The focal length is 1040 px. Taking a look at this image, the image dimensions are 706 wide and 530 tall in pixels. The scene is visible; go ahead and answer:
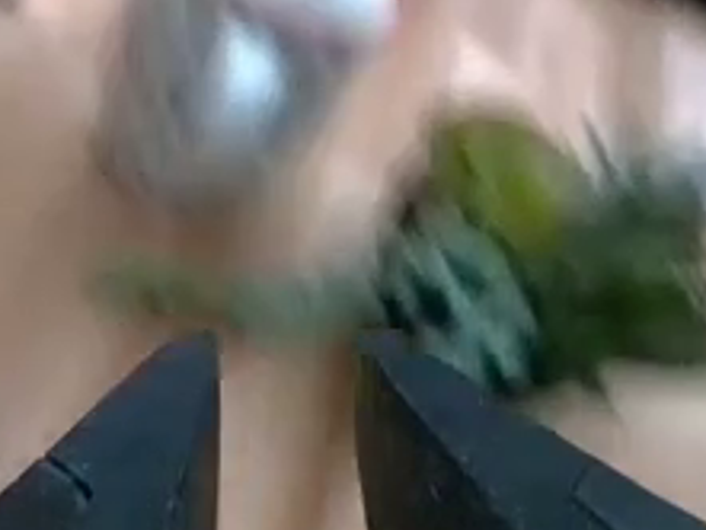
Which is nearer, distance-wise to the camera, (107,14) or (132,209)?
(132,209)

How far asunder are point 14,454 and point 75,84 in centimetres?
16.7

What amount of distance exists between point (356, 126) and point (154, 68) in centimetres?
15.5

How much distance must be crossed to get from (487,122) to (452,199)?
3.7 cm

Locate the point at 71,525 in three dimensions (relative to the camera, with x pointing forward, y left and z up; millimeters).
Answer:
(64, 18, -16)

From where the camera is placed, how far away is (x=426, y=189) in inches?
14.17

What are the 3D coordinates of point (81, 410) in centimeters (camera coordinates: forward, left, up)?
(31.3, 8.4, -4.5)

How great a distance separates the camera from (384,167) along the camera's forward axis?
465 mm

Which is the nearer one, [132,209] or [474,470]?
[474,470]

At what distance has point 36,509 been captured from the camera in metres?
0.066

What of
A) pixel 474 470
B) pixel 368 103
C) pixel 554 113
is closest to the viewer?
pixel 474 470

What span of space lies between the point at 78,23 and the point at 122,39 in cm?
8.7

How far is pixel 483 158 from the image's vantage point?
36.4 cm

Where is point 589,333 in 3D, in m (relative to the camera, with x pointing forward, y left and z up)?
(0.329, -0.070, -0.020)

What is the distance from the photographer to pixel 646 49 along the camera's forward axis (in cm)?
67.5

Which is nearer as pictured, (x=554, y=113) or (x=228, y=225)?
(x=228, y=225)

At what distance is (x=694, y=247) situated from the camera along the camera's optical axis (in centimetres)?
33.4

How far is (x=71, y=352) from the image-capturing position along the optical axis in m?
0.324

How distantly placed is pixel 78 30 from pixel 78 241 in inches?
4.55

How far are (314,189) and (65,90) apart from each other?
0.110 m

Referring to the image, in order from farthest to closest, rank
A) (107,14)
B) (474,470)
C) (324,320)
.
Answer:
(107,14) > (324,320) > (474,470)

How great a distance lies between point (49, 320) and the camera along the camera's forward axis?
1.074ft

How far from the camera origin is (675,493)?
16.71 inches
